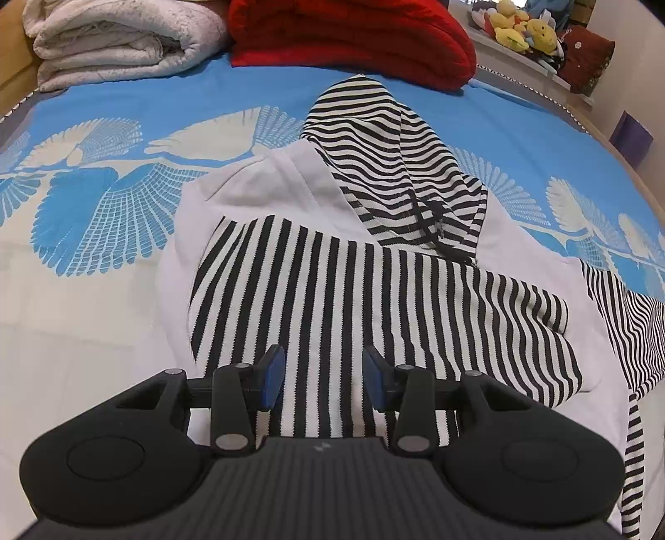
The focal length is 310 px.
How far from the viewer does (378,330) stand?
233 millimetres

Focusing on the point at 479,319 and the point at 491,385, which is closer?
the point at 491,385

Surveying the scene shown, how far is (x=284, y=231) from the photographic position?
26.1 centimetres

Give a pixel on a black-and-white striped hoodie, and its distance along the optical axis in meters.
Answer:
[332, 283], 0.251 meters

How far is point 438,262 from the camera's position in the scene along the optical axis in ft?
0.904

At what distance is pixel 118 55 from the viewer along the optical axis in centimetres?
42.8

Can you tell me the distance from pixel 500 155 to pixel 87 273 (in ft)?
2.055

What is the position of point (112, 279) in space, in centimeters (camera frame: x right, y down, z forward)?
(-18.7, 0.2, 22.5)

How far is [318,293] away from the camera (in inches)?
9.57

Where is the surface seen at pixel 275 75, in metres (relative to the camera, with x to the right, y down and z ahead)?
(-0.096, -0.390, 0.504)

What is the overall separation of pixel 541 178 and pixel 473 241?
0.313 metres

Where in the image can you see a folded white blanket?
(121, 37)

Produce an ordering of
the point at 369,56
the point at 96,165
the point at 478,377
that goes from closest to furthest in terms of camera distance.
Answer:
the point at 478,377, the point at 96,165, the point at 369,56

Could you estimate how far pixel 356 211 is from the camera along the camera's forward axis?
0.294 meters

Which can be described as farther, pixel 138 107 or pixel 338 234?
pixel 138 107

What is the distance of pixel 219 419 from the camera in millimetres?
67

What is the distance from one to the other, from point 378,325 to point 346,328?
2.5 centimetres

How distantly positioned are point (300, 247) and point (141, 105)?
0.425 meters

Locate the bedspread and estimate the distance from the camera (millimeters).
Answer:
[104,207], 265 millimeters

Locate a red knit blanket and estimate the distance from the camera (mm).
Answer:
(353, 37), 500 mm

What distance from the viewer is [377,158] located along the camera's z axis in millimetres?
347
